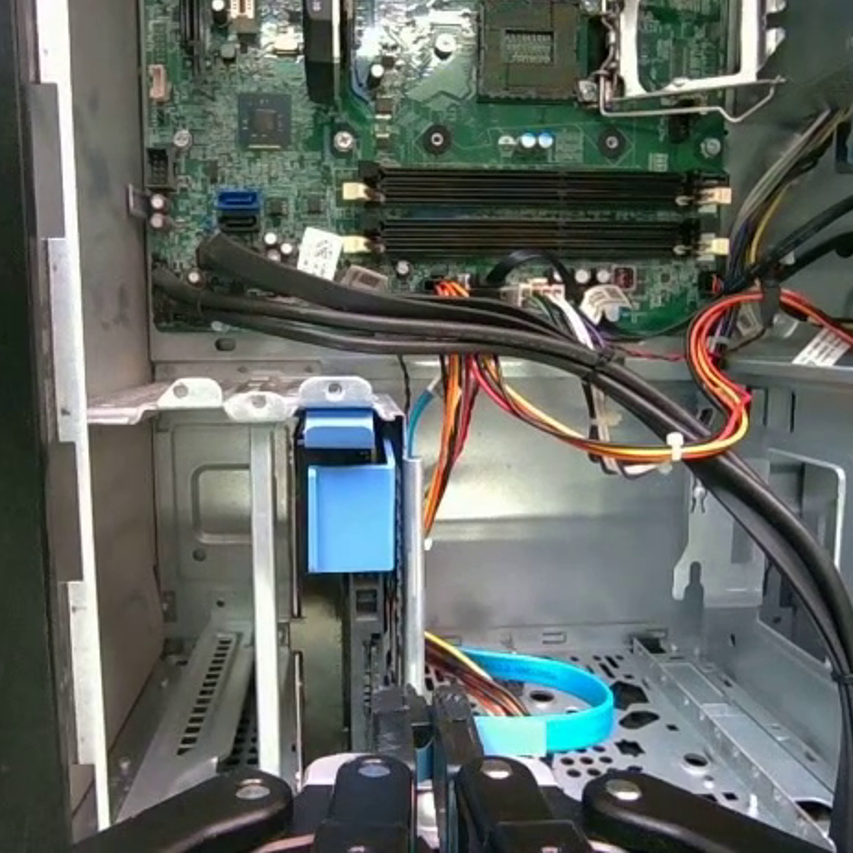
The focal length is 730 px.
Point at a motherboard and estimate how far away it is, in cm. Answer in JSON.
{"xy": [399, 115], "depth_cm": 30.2}
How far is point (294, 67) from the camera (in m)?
0.298
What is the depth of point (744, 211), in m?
0.314
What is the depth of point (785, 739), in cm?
26.8
